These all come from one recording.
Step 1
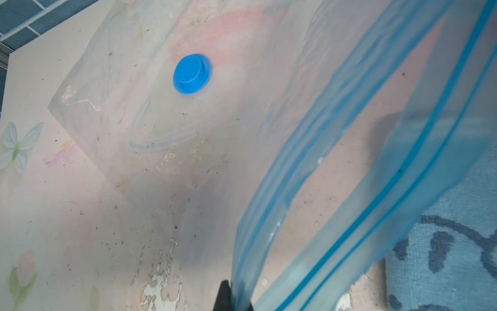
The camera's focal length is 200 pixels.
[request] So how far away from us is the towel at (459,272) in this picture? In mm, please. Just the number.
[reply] 128
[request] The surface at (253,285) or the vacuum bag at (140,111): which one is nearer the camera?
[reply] surface at (253,285)
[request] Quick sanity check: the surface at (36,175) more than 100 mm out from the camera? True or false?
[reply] True
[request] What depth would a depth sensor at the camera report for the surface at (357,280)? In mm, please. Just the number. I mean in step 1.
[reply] 162
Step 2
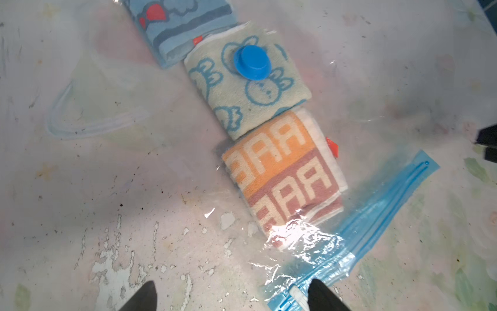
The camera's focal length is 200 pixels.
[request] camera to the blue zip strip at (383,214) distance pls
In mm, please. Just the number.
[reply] 304
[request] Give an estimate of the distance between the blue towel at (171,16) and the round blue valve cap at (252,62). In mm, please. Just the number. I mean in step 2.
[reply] 139
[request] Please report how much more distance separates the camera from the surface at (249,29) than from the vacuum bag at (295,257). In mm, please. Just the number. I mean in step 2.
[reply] 46
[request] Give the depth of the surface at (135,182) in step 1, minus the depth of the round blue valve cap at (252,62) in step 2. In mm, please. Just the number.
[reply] -38
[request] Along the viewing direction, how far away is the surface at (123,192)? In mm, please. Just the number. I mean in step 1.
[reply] 234
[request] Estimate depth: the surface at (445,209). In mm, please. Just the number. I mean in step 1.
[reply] 141
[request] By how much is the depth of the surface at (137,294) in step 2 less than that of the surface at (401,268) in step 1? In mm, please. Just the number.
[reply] 65
